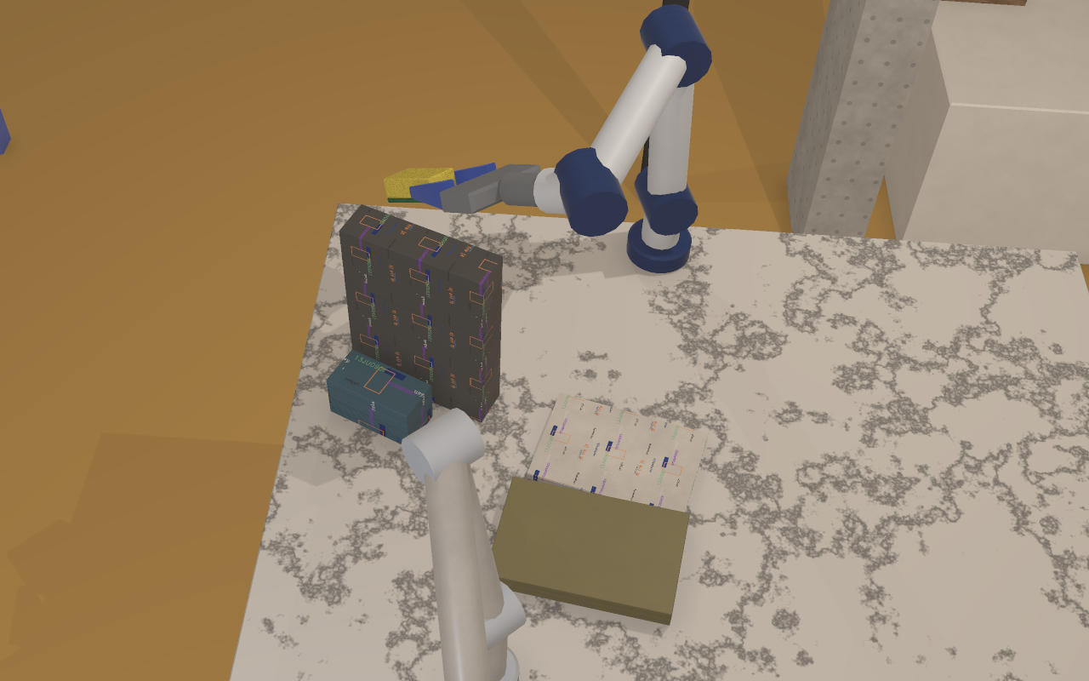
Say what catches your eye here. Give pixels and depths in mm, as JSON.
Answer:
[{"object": "book", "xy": [618, 454], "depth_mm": 1756}]

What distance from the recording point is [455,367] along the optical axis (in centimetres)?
172.9

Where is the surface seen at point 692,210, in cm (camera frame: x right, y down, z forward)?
(22.0, -19.3, 191.3)

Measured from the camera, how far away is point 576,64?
340.9cm

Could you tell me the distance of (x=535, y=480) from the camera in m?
1.734

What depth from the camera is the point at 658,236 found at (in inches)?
77.25

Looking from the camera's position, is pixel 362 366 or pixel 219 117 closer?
pixel 362 366

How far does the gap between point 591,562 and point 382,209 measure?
733mm

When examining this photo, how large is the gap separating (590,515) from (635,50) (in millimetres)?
2062

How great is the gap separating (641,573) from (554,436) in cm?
24.9

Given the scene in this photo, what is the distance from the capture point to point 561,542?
1.639 meters

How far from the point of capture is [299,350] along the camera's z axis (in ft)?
8.946

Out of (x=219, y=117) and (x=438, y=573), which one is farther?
(x=219, y=117)

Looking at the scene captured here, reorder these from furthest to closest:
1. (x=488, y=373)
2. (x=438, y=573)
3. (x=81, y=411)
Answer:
(x=81, y=411)
(x=488, y=373)
(x=438, y=573)

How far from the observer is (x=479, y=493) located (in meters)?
1.717

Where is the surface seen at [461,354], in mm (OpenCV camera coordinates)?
(-110, 19, 1702)

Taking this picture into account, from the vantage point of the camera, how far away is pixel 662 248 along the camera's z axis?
1981 millimetres

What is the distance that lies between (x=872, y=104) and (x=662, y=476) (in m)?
1.194
